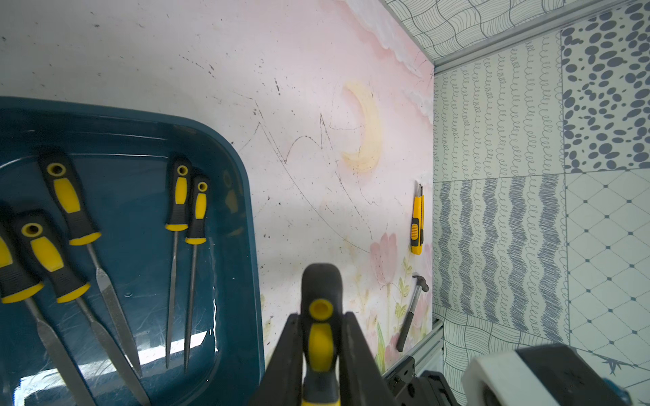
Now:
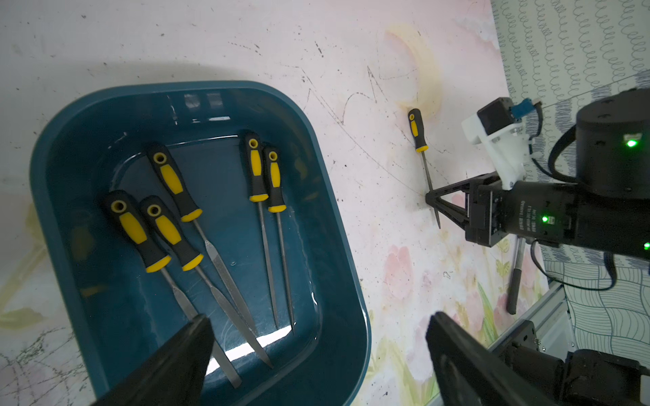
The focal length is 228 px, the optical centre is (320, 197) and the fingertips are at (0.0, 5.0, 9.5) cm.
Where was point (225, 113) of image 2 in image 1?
[155, 137]
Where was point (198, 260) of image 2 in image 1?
[81, 290]
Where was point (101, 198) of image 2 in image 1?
out of view
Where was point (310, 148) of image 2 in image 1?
[240, 187]
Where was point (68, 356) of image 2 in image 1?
out of view
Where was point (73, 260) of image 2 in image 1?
out of view
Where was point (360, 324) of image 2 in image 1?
[254, 368]
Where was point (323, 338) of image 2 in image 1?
[215, 380]
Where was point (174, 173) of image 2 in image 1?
[73, 188]
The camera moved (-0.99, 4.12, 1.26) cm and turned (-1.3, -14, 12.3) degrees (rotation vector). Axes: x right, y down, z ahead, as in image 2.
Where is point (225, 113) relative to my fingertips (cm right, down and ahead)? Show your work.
Same point in image 1: (155, 137)
Lens distortion: small
Corrected for the turn = (155, 137) rotated by (1.3, 14, -12.3) degrees = (220, 166)
Shift in y = 166 - 113 = 53 px
Pixels from centre = 166 - 197 = -31 px
Depth = (focal length * move down - pixels from centre * move ahead) / shift = (228 * 4.12 - (-31) * 1.26) / 53 = (939.36 - (-39.06)) / 53 = 978.42 / 53 = 18.5 cm
Right of the camera: about -7.6 cm
Down from the camera: about -6.4 cm
Offset = (right, down, depth) - fingertips = (-7.6, -6.4, 18.5) - (0.0, 5.0, 9.5) = (-7.6, -11.4, 9.0) cm
Between the fingers? no
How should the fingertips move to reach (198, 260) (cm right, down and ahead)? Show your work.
Same point in image 1: (81, 290)
Lens distortion: small
Corrected for the turn = (81, 290) rotated by (1.3, 14, -12.3) degrees = (195, 303)
Shift in y = 303 - 260 = 43 px
Pixels from centre = 303 - 197 = 106 px
Depth = (focal length * move down - pixels from centre * move ahead) / shift = (228 * 4.12 - 106 * 1.26) / 43 = (939.36 - 133.56) / 43 = 805.8 / 43 = 18.7 cm
Right of the camera: about -10.0 cm
Down from the camera: about 4.8 cm
Offset = (right, down, depth) - fingertips = (-10.0, 4.8, 18.7) - (0.0, 5.0, 9.5) = (-10.0, -0.2, 9.2) cm
Between the fingers? no
